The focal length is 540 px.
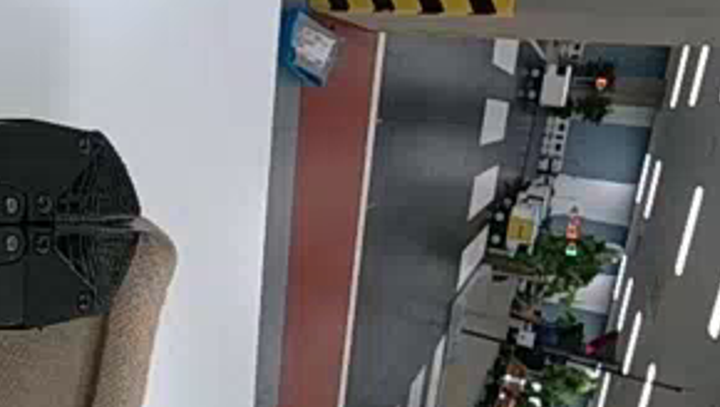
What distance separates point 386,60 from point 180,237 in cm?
289.9

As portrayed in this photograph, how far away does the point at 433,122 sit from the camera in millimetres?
4403

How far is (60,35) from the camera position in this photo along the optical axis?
32.2 centimetres

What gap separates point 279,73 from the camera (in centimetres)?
209.0

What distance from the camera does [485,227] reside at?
8068 millimetres

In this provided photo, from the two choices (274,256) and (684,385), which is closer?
(274,256)

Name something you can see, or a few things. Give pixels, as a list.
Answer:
- towel (127, 348)

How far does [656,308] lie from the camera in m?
8.70

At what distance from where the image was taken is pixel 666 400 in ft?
22.88

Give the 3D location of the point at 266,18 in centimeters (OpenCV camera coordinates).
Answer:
(-9.2, -18.0, 52.4)

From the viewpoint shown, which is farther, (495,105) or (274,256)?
(495,105)

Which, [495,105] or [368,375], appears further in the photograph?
[495,105]

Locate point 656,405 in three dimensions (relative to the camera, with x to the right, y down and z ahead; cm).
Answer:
(393.3, 270.5, 734.0)

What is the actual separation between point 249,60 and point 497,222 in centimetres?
863.0

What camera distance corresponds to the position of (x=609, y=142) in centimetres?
1276.2

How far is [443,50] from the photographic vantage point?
4353 mm

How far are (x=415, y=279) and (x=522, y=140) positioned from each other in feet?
21.14

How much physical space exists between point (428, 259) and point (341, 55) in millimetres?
2859
